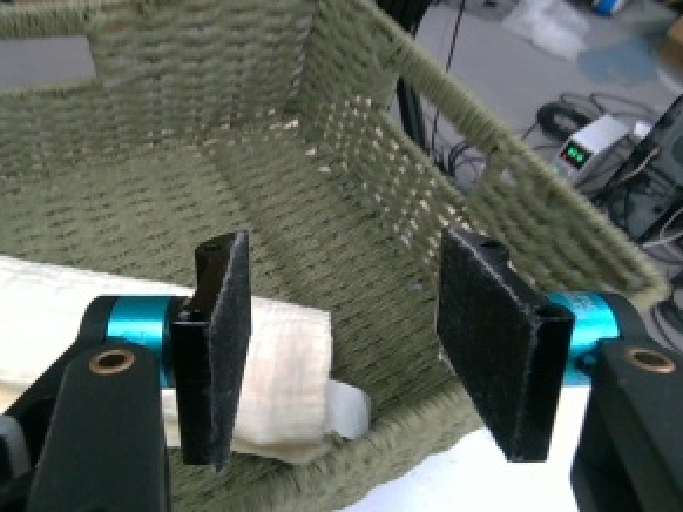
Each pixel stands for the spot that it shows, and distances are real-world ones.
| spatial distance pixel column 259, row 391 to pixel column 325, row 275 | 3.9 inches |
| lens-to-pixel column 468, row 55 distance | 74.8 inches |
| pixel column 604, row 470 depth (from camera) | 2.9 inches |
| pixel column 611, row 433 depth from viewpoint | 2.6 inches |
| farther of pixel column 259, row 391 and pixel column 325, row 275 | Pixel column 325, row 275 |
| further back: pixel column 463, row 156 or pixel column 193, row 400 | Pixel column 463, row 156 |
